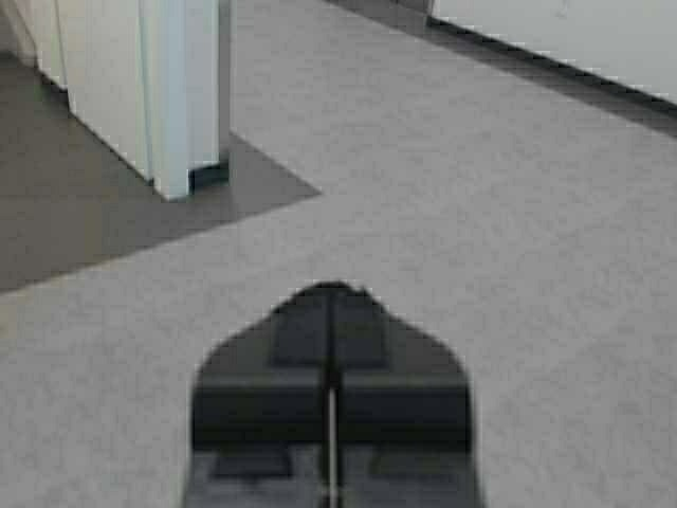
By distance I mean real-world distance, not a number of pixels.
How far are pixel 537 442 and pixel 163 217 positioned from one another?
1.383 metres

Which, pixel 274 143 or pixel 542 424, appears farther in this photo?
pixel 274 143

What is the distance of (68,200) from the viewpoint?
92.78 inches

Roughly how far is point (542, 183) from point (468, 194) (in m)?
0.324

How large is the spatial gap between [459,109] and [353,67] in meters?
0.728

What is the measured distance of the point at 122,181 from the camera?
8.189 feet

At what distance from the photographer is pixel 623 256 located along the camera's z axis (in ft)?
7.344

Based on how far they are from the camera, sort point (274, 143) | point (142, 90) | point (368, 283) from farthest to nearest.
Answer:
point (274, 143) > point (142, 90) > point (368, 283)

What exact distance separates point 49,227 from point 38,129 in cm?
81.0

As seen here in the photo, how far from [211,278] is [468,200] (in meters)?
1.008

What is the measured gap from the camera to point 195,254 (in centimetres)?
211.4

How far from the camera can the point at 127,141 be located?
8.537ft

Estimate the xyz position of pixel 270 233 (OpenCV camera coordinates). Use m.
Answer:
(-0.223, -0.132, 2.245)

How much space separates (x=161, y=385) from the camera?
5.338ft

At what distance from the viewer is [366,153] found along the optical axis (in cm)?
280.0

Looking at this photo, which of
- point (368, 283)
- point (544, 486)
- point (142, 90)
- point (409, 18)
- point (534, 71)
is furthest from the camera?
point (409, 18)

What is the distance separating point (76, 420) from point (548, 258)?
4.769ft

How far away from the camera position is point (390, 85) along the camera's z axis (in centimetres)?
349.8

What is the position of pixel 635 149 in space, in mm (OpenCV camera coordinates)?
(1255, -532, 2980)

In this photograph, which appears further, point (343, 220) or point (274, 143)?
point (274, 143)

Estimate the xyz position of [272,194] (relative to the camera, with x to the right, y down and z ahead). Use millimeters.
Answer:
(-239, -284, 2476)

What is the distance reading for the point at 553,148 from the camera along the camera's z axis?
9.670 feet

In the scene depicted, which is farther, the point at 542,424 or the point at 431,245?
the point at 431,245
